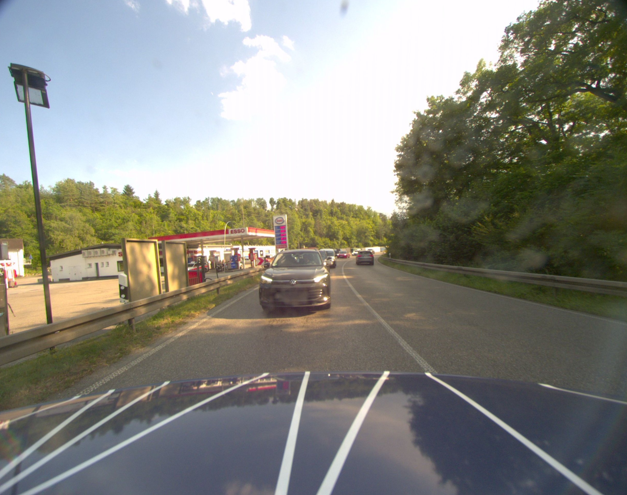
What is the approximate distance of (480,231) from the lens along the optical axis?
490 inches

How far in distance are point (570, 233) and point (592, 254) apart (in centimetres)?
168

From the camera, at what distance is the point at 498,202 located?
16537 mm

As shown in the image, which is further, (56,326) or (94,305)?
(94,305)

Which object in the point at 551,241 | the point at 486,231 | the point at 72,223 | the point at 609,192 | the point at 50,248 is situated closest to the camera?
the point at 609,192

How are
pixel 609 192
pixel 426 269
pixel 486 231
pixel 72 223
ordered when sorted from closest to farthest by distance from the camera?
1. pixel 609 192
2. pixel 486 231
3. pixel 426 269
4. pixel 72 223

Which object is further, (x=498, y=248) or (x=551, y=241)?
(x=498, y=248)

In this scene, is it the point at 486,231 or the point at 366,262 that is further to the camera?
the point at 366,262

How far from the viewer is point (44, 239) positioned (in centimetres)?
7190

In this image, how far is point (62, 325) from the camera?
7974 mm

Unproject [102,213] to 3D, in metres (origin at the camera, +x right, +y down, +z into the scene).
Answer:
(-68.06, -10.82, 74.31)

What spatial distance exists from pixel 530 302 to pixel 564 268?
3.73 metres

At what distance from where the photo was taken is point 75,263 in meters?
32.6

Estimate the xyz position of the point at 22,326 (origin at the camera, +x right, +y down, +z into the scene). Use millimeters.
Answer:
(-10491, 2837, 8090)

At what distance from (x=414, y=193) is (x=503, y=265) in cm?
1944

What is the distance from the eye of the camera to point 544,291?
6848 mm

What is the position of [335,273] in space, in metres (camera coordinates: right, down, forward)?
(1.55, 1.88, 16.52)

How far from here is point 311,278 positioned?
5.69 m

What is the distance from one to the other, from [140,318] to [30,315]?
11167mm

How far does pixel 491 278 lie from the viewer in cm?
863

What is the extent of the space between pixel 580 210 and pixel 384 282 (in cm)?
707

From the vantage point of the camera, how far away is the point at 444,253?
14.7 m

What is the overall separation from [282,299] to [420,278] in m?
10.4
